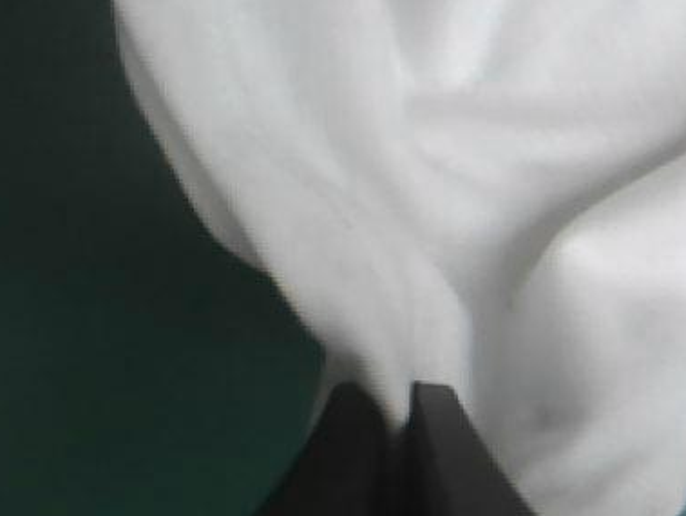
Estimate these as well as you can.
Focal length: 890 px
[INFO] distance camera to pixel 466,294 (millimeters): 145
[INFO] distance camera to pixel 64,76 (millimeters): 144
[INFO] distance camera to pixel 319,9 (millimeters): 131
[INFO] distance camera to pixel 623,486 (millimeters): 149
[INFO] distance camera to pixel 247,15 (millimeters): 133
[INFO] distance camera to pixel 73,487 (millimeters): 166
